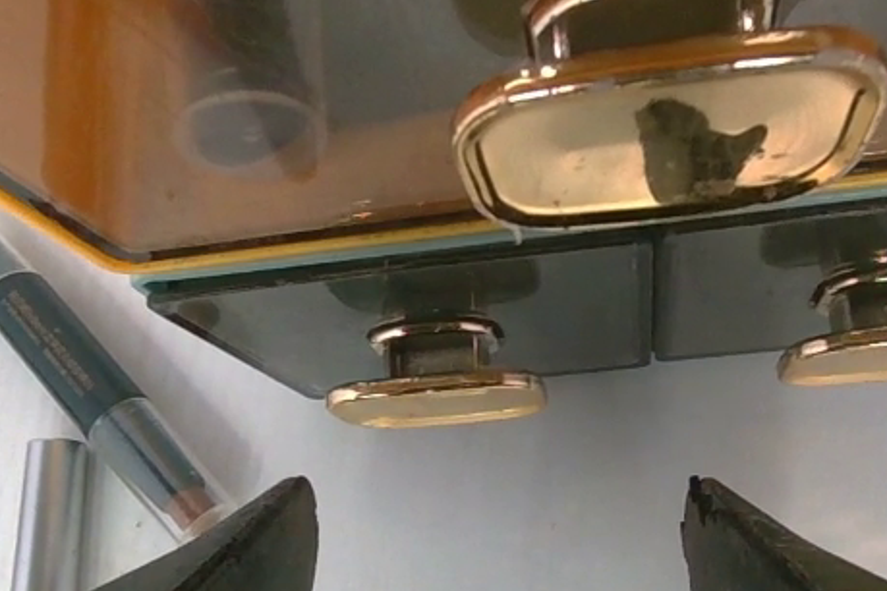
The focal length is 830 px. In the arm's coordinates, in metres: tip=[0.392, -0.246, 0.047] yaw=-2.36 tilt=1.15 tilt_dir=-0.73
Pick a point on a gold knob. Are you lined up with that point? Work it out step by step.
Gold knob: pixel (443, 389)
Spot straight below the gripper: (521, 524)
Gap right in the image: about -0.007 m
Gap up in the image: about 0.017 m
Image right, in the arm's axes = (cos(yaw), sin(yaw)) = (cos(-2.36), sin(-2.36)) = (-0.710, -0.704)
Image up, in the arm's axes = (-sin(yaw), cos(yaw)) = (0.704, -0.710)
Move = gap right * image right + gap up * image up = -0.007 * (-0.710, -0.704) + 0.017 * (0.704, -0.710) = (0.017, -0.007) m
New position = tip + move = (0.392, -0.246) + (0.017, -0.007) = (0.409, -0.253) m
Length of the move = sqrt(0.017^2 + (-0.007)^2) = 0.018 m
Lined up (within 0.02 m)? 0.018 < 0.02, so yes
